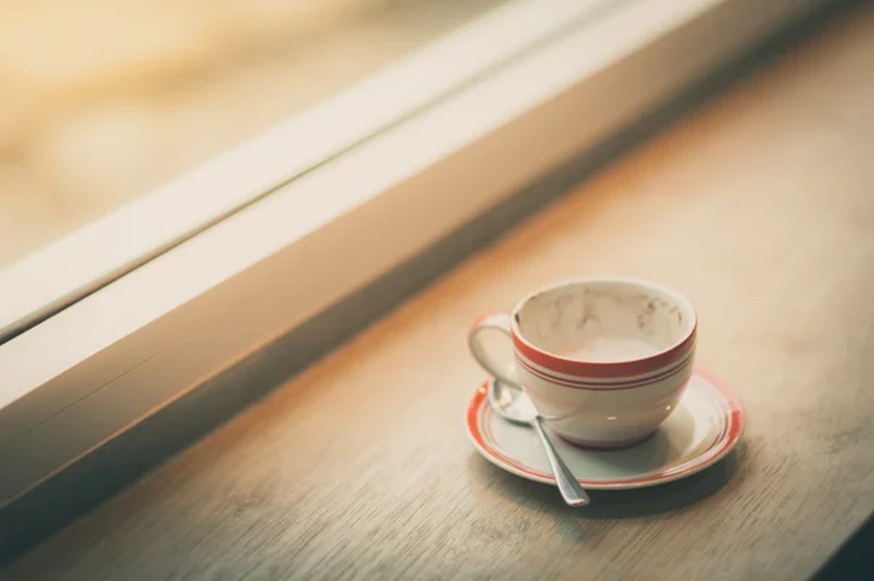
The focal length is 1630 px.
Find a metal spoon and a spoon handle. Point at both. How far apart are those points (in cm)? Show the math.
Metal spoon: pixel (530, 417), depth ≈ 88.3 cm
Spoon handle: pixel (561, 471), depth ≈ 83.9 cm
Offset across the image ≈ 2.8 cm
Depth offset = 88.3 - 83.9 = 4.4 cm
Total distance = sqrt(offset across the image^2 + depth offset^2) = sqrt(2.8^2 + 4.4^2) = 5.2 cm
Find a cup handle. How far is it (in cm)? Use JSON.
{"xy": [484, 356], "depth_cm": 90.6}
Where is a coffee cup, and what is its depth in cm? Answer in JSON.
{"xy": [596, 357], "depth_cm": 89.2}
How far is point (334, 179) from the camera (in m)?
1.073
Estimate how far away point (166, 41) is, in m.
1.176
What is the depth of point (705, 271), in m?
1.065
